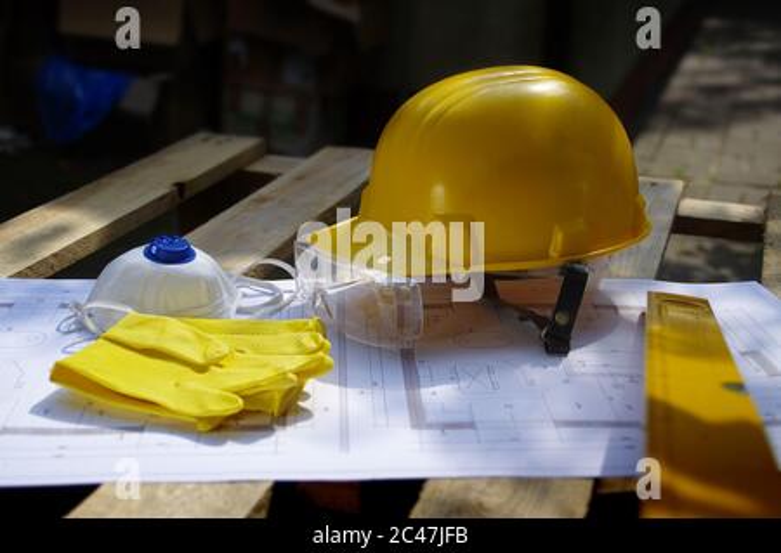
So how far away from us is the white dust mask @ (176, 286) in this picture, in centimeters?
118.8 cm
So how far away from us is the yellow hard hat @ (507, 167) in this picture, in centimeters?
119.9 cm
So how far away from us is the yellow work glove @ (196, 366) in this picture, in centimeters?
110.5 cm
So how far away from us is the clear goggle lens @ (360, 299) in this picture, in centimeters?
123.3 cm
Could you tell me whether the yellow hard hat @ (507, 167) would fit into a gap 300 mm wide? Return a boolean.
true
